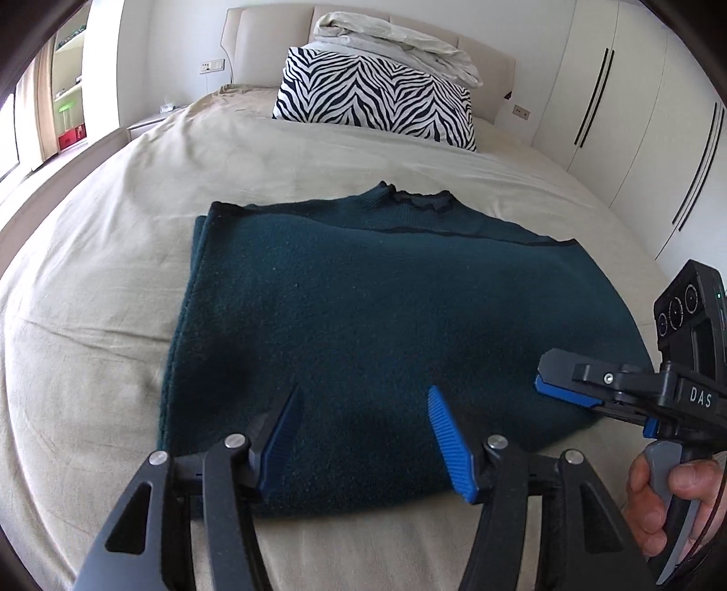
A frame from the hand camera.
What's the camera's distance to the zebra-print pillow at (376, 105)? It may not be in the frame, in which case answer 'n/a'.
58.7cm
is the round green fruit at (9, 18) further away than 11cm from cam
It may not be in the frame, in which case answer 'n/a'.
n/a
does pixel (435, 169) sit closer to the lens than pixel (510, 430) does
no
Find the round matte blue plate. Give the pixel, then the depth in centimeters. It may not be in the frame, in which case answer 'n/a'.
n/a
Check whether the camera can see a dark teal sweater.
yes
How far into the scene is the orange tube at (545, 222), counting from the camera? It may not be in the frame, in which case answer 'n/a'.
n/a
